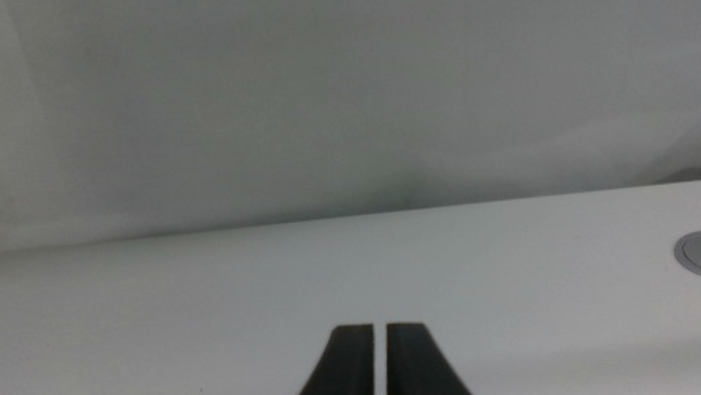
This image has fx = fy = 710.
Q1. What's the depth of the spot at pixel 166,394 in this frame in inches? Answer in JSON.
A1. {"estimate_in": 18.0}

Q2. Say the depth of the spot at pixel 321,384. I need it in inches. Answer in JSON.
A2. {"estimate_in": 3.7}

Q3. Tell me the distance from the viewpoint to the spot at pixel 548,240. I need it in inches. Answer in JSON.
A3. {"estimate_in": 21.5}

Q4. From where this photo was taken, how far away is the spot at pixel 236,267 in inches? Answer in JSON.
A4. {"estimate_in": 22.4}

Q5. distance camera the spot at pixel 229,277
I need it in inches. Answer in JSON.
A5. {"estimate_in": 22.0}

